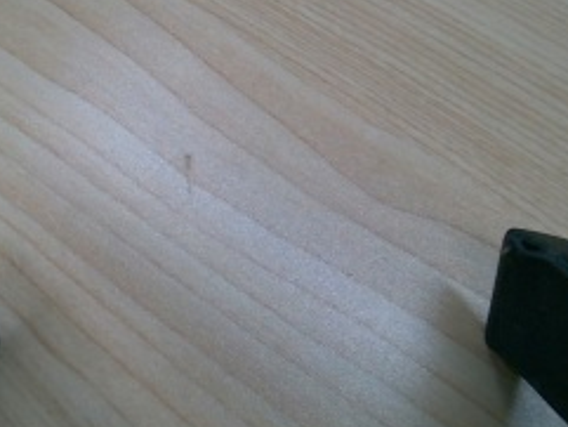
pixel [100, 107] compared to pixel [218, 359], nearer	pixel [218, 359]
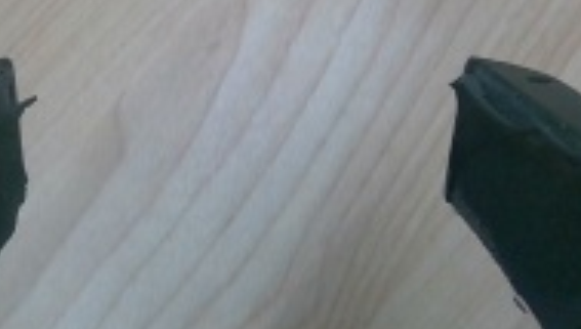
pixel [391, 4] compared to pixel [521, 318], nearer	pixel [521, 318]
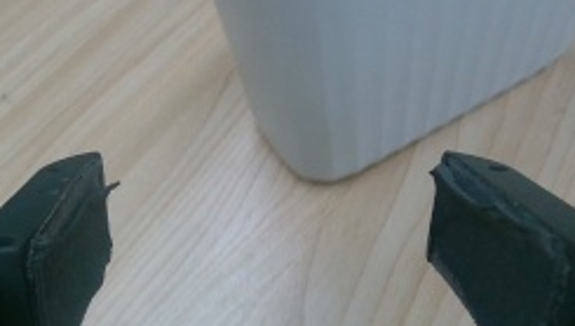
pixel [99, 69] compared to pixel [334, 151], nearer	pixel [334, 151]
